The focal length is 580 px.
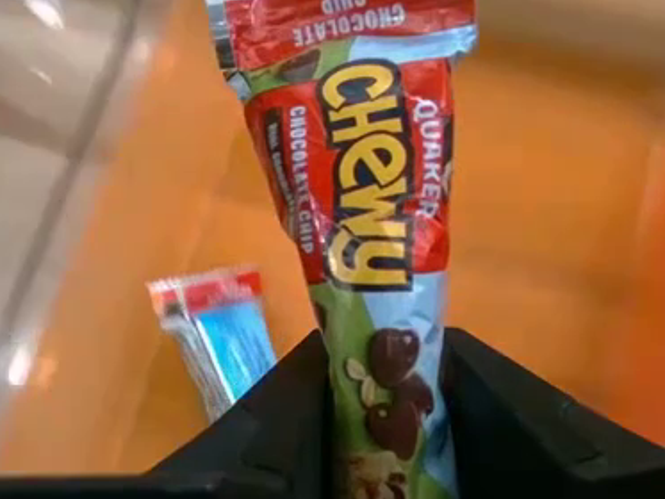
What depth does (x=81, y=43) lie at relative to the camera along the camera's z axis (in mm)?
267

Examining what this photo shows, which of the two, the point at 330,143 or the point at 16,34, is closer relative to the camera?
the point at 330,143

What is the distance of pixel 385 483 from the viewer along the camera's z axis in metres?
0.079

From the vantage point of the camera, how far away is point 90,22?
269 mm

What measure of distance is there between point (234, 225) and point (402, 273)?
0.560 ft

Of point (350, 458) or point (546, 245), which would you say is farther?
point (546, 245)

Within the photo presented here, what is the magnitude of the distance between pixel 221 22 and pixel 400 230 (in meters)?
0.042

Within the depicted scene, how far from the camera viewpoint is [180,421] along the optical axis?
0.225 metres

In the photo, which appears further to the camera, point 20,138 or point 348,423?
point 20,138

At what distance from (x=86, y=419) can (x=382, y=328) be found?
0.191 m

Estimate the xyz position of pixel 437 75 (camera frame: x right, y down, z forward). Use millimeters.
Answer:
(15, -25, 83)

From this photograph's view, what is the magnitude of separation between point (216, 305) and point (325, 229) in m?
0.127

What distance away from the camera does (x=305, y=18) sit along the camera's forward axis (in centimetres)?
8.6

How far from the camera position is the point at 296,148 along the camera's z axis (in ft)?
0.274

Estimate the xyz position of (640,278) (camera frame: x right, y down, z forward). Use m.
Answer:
(0.119, 0.011, 0.221)

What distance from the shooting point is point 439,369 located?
8.1cm

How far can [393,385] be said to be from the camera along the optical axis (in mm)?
78
